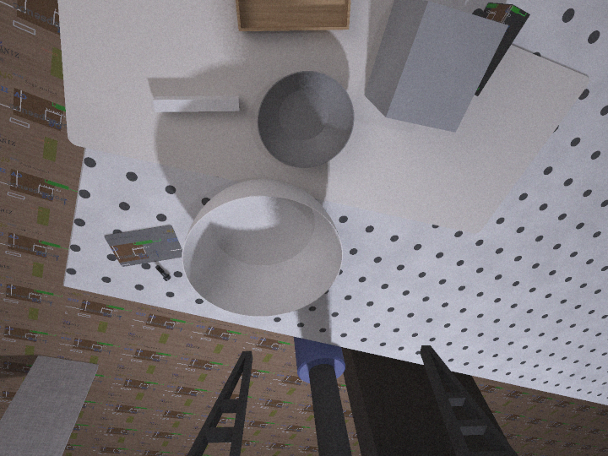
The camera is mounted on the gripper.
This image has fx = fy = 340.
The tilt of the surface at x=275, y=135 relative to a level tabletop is 42°.
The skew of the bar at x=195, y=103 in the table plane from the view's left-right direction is 1°.
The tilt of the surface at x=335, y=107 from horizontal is 41°.
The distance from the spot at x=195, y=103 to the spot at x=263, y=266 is 23.3 centimetres.
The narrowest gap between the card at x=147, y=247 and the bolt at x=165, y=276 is 0.5 centimetres.
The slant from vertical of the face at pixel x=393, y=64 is 0°.
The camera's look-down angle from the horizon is 54°.
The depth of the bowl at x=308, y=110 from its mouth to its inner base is 2.4 centimetres.
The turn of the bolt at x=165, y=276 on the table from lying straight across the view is 69°.
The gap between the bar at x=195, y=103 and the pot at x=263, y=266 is 7.2 centimetres.
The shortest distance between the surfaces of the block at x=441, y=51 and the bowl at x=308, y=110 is 1.8 centimetres.
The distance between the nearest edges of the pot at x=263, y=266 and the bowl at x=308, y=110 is 1.9 centimetres.
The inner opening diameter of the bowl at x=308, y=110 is 9.7 centimetres.
